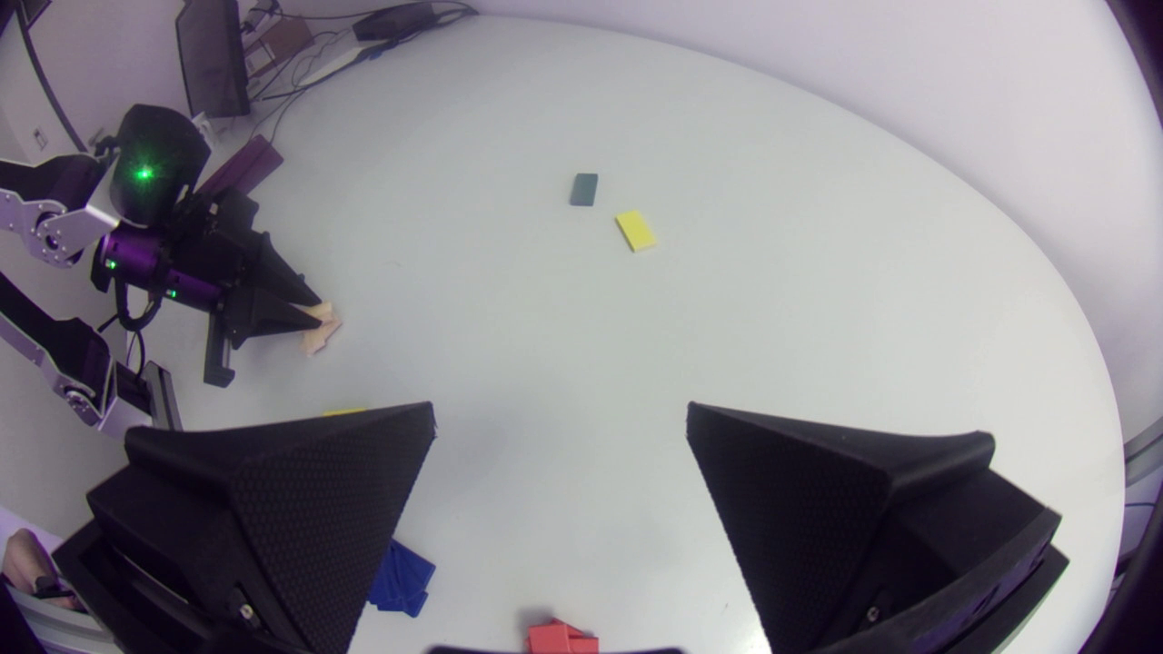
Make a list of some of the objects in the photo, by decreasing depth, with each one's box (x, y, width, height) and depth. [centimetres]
black power adapter: [353, 3, 85, 39]; 74.3 cm
dark green block: [570, 173, 28, 33]; 38.3 cm
yellow block: [616, 210, 40, 42]; 34.6 cm
red block: [529, 623, 43, 31]; 17.9 cm

